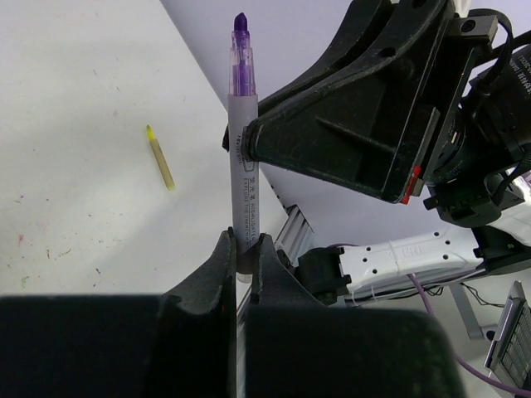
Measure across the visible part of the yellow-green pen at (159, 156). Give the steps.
True size ≈ 10.5 cm
Endpoints: (147, 125), (172, 189)
Size in the image = √((172 - 147)² + (189 - 125)²) = 69 px
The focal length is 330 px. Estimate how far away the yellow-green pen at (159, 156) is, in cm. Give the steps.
Distance from the camera = focal length × true size / size in the image = 330 × 10.5 / 69 = 50.2 cm
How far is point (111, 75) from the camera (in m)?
0.47
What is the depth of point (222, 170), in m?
0.62
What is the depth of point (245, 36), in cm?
10.5
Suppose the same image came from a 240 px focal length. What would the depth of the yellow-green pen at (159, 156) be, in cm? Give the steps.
Distance from the camera = focal length × true size / size in the image = 240 × 10.5 / 69 = 36.5 cm
